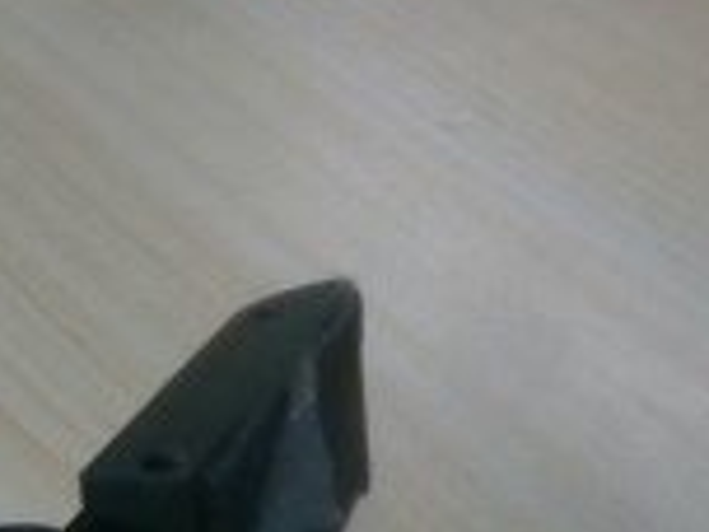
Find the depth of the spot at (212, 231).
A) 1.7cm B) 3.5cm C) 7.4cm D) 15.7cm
D)
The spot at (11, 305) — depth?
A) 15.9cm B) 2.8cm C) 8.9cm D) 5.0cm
A)
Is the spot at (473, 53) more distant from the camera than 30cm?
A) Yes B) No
B)
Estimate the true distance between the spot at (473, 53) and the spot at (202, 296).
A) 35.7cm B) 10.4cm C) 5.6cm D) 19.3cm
C)
